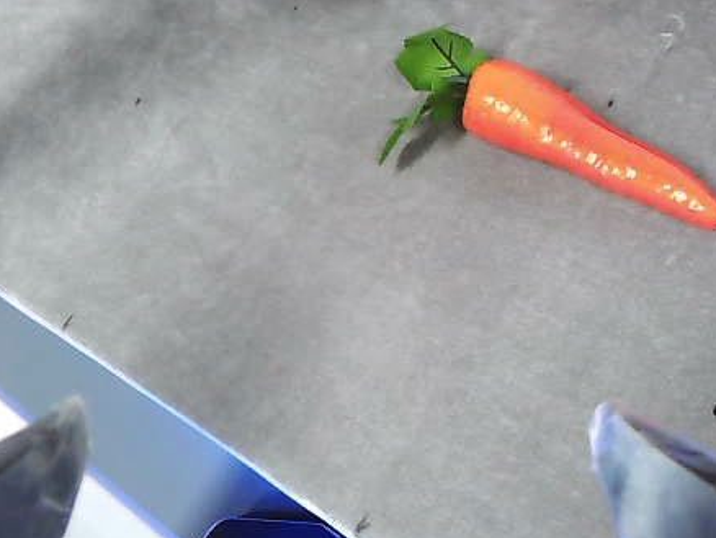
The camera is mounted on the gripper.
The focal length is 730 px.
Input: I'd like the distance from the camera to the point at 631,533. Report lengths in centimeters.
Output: 12.1 cm
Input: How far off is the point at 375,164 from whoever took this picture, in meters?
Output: 0.421 m
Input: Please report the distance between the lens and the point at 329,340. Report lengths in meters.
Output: 0.385 m
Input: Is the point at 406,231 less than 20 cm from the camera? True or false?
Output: False
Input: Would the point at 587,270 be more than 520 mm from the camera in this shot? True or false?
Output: False
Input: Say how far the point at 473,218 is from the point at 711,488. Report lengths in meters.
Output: 0.294 m
